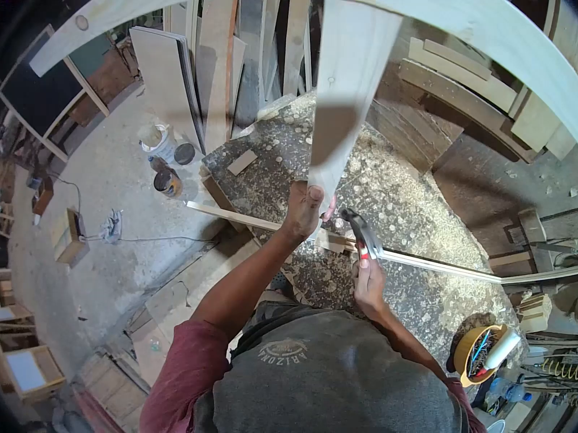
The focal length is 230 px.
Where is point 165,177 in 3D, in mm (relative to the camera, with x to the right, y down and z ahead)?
(-692, -217, 1114)

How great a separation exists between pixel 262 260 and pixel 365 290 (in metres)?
0.201

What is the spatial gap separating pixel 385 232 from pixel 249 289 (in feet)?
1.576

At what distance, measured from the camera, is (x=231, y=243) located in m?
1.358

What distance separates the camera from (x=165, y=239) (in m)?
1.132

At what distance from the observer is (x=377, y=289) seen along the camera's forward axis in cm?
38.0

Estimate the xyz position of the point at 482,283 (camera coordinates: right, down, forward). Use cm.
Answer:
(70.0, 24.3, 56.3)

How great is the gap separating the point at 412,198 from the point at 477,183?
1.380 feet

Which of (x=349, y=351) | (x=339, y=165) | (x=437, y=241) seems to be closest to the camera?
(x=339, y=165)

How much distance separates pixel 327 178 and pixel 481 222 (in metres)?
1.059

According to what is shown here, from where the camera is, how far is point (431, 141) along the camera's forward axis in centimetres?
80.9

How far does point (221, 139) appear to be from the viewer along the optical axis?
94.7 cm

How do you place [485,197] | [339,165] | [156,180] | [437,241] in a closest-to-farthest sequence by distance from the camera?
1. [339,165]
2. [437,241]
3. [485,197]
4. [156,180]

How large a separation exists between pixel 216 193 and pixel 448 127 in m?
0.977

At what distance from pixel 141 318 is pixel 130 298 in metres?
0.386

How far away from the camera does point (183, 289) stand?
1.307 metres

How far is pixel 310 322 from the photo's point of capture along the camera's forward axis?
332 mm

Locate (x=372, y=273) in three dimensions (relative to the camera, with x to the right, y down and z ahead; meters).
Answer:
(0.151, 0.103, 0.379)

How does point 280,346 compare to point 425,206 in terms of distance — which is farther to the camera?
point 425,206

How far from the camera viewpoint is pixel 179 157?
4.009 feet

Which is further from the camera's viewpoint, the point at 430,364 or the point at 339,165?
the point at 430,364

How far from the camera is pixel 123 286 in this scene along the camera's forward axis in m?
1.020

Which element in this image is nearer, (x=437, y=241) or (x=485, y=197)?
(x=437, y=241)
